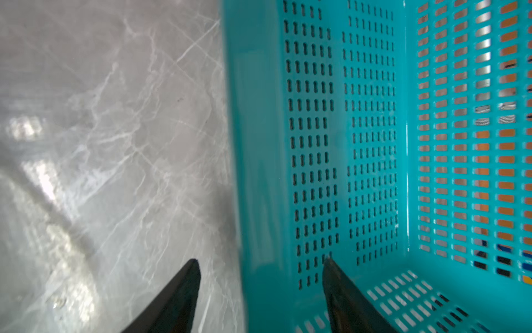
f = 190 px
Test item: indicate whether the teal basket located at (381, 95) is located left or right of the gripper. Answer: Right.
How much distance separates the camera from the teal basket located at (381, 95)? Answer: About 203 mm.
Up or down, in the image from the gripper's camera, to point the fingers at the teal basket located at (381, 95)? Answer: Up.
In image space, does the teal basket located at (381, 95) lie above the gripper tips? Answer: Yes.
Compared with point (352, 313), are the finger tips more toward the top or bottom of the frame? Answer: Top.
